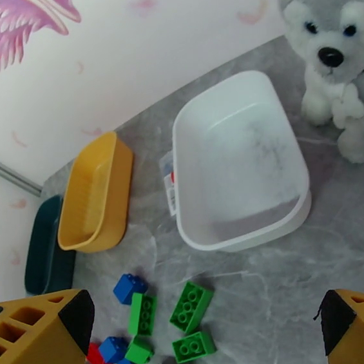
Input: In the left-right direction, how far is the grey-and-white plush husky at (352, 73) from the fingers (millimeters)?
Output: I need to move sideways to line up with the grey-and-white plush husky at (352, 73), and the move is 121mm to the right.
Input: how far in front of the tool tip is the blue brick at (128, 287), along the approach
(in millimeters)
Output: Along the tool axis, the blue brick at (128, 287) sits beyond the tool tip by 190mm.
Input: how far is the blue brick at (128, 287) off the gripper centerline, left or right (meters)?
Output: The left/right displacement of the blue brick at (128, 287) relative to the tool tip is 0.113m to the left.
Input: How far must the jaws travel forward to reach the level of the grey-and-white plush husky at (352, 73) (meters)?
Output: The forward offset of the grey-and-white plush husky at (352, 73) from the gripper's fingertips along the gripper's pointing direction is 0.148m.
